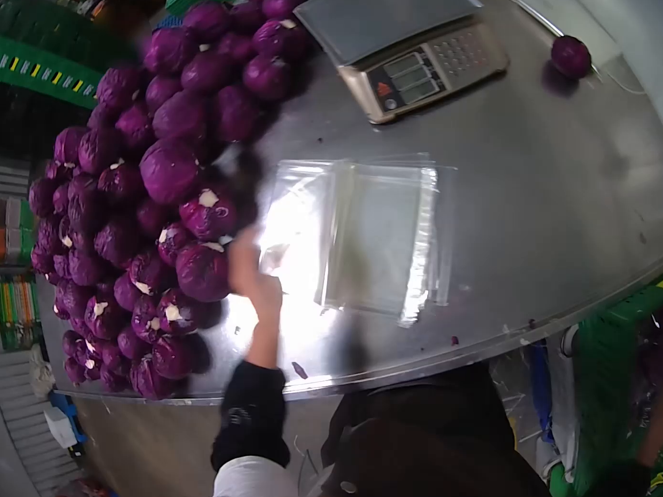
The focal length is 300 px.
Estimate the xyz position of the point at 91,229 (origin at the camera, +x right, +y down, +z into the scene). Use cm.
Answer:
(-62.1, -5.9, 57.6)

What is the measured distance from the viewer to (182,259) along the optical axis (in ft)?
1.766

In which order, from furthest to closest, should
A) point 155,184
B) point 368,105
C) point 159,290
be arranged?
point 159,290 > point 368,105 > point 155,184

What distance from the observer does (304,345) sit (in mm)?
576

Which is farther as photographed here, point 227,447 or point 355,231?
point 355,231

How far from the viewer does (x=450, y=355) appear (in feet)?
1.580

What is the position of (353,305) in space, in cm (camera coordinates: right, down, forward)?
(4.1, 10.3, 53.3)

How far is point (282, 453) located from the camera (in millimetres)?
352

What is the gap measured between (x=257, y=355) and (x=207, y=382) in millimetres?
427

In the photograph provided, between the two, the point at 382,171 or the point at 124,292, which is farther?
the point at 124,292

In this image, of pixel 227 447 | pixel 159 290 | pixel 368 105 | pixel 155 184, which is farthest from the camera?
pixel 159 290

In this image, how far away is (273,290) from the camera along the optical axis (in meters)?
0.391

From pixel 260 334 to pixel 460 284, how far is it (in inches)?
13.59

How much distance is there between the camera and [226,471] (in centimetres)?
25.8

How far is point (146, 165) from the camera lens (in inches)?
17.97

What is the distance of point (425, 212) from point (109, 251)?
708 millimetres

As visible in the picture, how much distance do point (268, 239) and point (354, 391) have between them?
34.9 cm

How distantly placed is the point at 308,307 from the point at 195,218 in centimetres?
29.1

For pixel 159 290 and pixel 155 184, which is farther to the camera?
pixel 159 290

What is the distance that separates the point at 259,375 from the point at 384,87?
0.542 metres

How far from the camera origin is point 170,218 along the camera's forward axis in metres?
0.643

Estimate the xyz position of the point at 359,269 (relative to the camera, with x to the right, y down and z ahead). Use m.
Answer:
(0.050, 0.037, 0.521)

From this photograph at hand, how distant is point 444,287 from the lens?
491 millimetres
